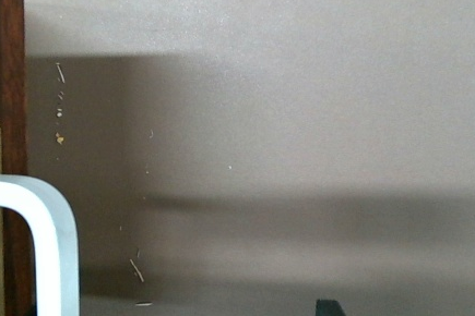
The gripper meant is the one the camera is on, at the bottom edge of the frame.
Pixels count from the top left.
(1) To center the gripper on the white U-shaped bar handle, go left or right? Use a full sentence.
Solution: In the photo, the white U-shaped bar handle is found to the left of the gripper.
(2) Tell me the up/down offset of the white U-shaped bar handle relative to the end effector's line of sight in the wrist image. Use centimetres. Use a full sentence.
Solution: Aligning the fingers with the white U-shaped bar handle, as seen in the wrist camera, takes a vertical move of 5.0 cm up.
